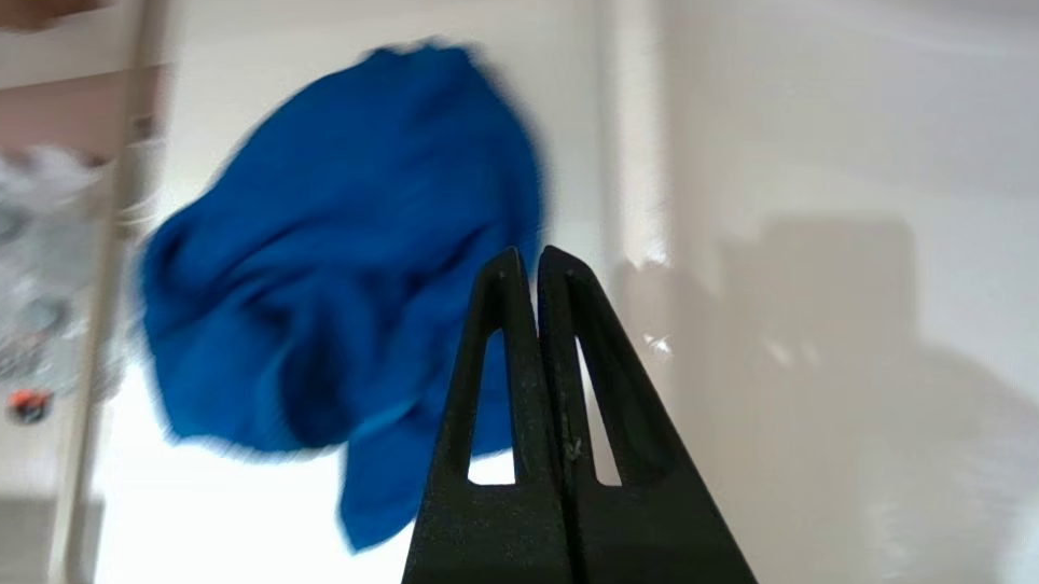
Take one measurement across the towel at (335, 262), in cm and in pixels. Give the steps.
Real size ~ 16.3 cm
Endpoints: (249, 448), (438, 46)
Apparent size = sqrt((438 - 249)**2 + (448 - 46)**2) = 444 px
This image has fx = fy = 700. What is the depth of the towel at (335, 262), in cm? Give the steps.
Distance = focal length * real size / apparent size = 700 * 16.3 / 444 = 25.7 cm
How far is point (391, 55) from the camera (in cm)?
27.8
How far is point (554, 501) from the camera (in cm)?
8.1
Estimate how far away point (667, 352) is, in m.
0.211
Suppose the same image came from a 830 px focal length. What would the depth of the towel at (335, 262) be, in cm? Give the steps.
Distance = focal length * real size / apparent size = 830 * 16.3 / 444 = 30.5 cm
